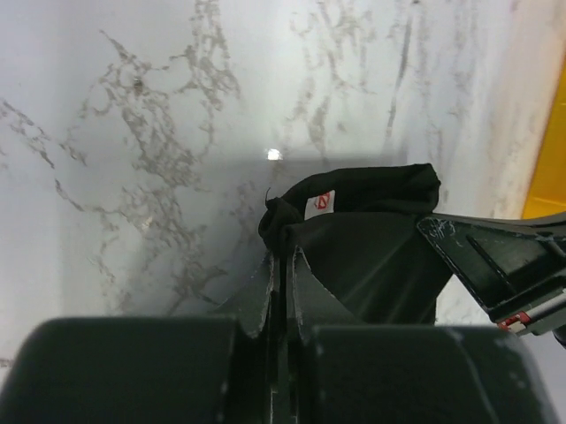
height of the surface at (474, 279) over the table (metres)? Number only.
0.077
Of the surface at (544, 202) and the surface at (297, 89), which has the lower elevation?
surface at (297, 89)
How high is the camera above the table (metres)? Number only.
0.174
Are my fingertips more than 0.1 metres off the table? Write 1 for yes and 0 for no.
0
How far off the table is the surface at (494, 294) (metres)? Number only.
0.091
